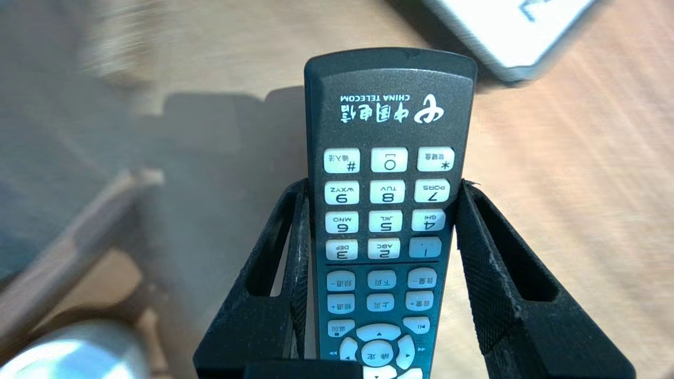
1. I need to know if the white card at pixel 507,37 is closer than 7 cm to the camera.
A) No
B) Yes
A)
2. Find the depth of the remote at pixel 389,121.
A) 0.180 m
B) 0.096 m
B)
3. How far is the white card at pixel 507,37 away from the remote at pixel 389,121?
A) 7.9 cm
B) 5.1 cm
A)
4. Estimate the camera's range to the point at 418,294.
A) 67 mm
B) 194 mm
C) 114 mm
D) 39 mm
C)
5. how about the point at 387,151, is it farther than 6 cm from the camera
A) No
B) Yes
B)
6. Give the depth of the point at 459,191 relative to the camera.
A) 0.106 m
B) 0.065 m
A)
